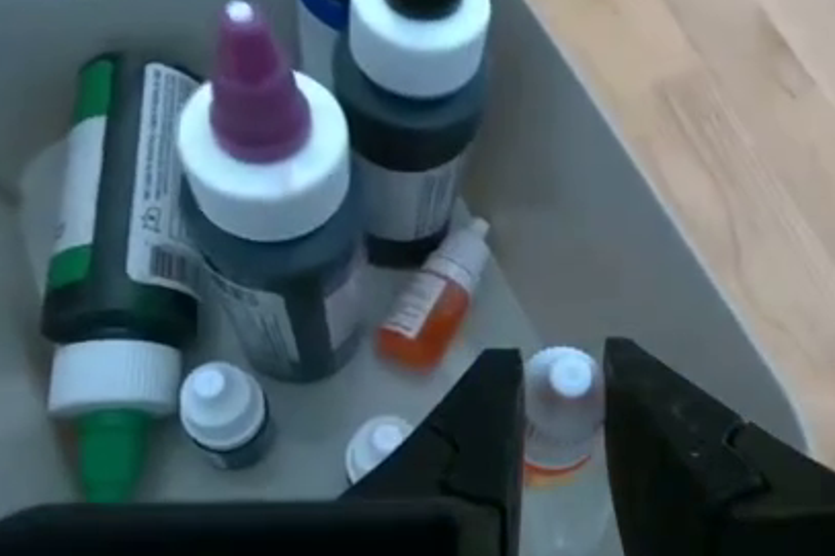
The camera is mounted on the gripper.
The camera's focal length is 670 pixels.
<question>Suppose the small white-capped bottle at [220, 401] and the orange bottle at [417, 331] swapped positions. From the camera's view, which side of the small white-capped bottle at [220, 401] would the orange bottle at [417, 331] sit on, left or right?</question>
<answer>left</answer>
<question>On the horizontal interval spanning the centers of the orange bottle at [417, 331] and the small white-capped bottle at [220, 401], which end, left or right, is the small white-capped bottle at [220, 401] at?</question>
<answer>left</answer>
